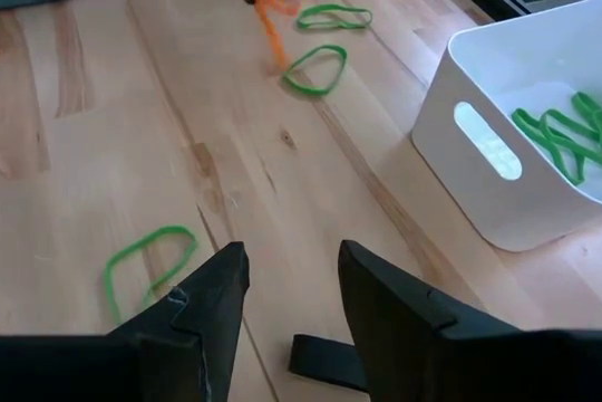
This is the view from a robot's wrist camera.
To centre the tan strip at column 17, row 152 by extending the frame, which side should I extend, left or right?
Answer: left
Camera's-eye view: which sideways move, left or right, would risk hitting the tan strip at column 17, row 152?
Answer: left
